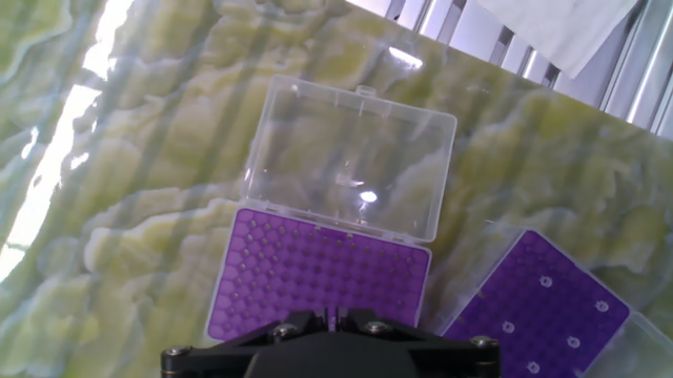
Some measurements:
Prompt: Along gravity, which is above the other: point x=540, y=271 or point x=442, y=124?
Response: point x=540, y=271

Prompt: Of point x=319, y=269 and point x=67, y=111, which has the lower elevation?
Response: point x=67, y=111

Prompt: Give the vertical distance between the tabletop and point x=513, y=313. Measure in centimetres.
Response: 4.5 cm

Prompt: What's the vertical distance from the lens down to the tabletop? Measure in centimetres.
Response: 33.0 cm

